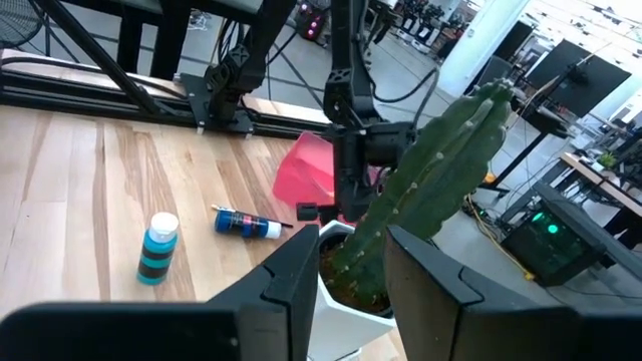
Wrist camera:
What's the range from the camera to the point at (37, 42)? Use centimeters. 190.9 centimeters, roughly.
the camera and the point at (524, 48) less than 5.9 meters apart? yes
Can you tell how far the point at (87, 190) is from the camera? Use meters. It's about 0.454 meters away.
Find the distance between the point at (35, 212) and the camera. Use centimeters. That's 39.9 centimeters.
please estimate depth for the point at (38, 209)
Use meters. I'd estimate 0.404 meters.
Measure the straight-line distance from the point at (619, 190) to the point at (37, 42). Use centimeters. About 399.3 centimeters, straight-line.
